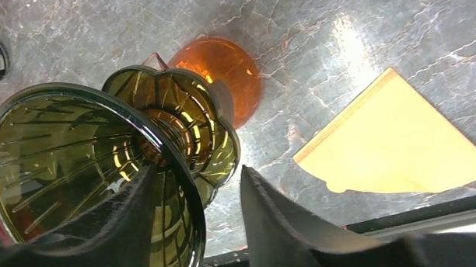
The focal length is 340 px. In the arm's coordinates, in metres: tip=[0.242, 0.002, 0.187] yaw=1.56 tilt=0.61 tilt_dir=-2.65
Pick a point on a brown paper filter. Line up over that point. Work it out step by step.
Brown paper filter: at (388, 149)
Going straight down, the gripper lands at: (220, 143)
Gap right in the picture ≈ 0.112 m
Gap up in the picture ≈ -0.048 m
Picture right, in the arm's axes = (cos(yaw), sin(yaw)) = (cos(1.56), sin(1.56)) = (0.011, 1.000)
Picture up, in the arm's axes = (-sin(yaw), cos(yaw)) = (-1.000, 0.011)
Move = gap right * picture right + gap up * picture up = 0.112 * (0.011, 1.000) + (-0.048) * (-1.000, 0.011) = (0.049, 0.111) m
New position = tip + move = (0.242, 0.002) + (0.049, 0.111) = (0.291, 0.113) m
Length of the move = sqrt(0.049^2 + 0.111^2) = 0.121 m
Already lined up (within 0.02 m)? 0.121 >= 0.02, so no
